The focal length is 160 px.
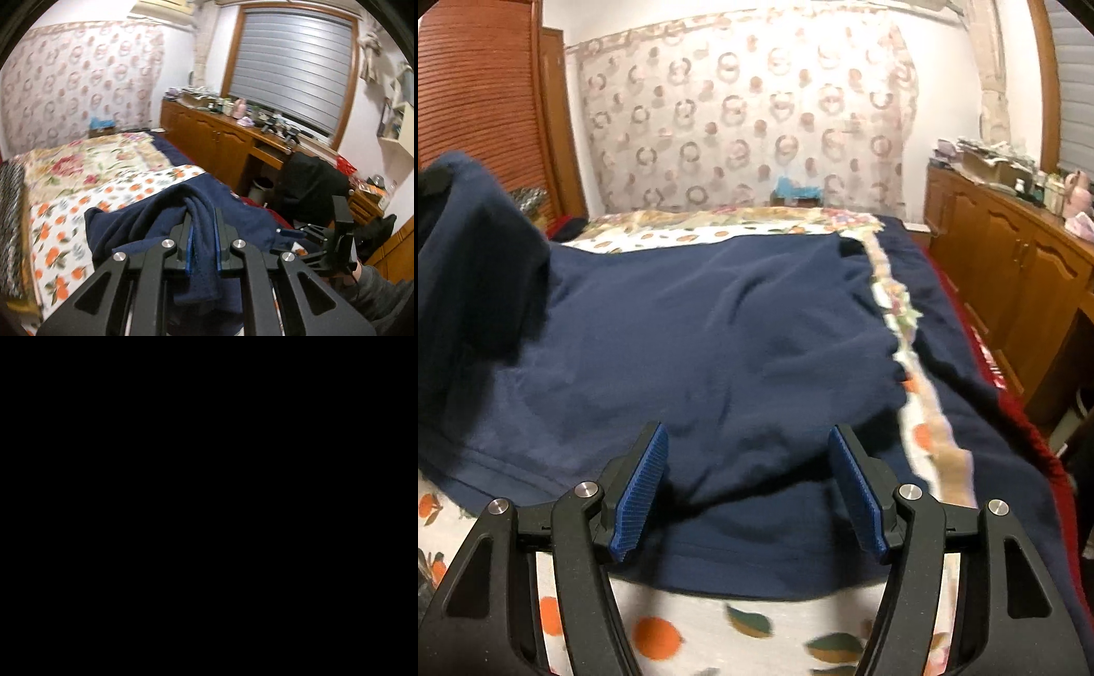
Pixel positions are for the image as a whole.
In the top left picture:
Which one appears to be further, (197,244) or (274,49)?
(274,49)

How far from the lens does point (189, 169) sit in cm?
50.7

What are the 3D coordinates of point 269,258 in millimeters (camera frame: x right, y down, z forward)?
(33, 45, 68)

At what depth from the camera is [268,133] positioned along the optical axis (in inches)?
55.68

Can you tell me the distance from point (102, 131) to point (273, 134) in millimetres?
1844

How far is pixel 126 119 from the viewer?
1.825m

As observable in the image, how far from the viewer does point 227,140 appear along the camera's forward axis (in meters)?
1.466

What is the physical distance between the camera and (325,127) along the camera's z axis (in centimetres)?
121.8

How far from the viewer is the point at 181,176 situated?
46.9cm

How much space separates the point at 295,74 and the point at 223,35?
3.612 ft

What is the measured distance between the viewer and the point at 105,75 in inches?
53.06

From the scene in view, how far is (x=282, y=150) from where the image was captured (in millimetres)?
1130

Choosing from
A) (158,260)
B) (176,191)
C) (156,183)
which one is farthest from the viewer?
(156,183)

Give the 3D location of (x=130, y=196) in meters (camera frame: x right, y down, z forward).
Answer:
(-0.184, 0.058, 0.350)

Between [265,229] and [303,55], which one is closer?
[265,229]

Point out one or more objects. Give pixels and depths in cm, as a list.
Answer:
- navy garment [202, 232]: 9.6 cm

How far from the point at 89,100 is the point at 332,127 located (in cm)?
266.8

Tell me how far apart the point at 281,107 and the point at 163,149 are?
129.8 cm
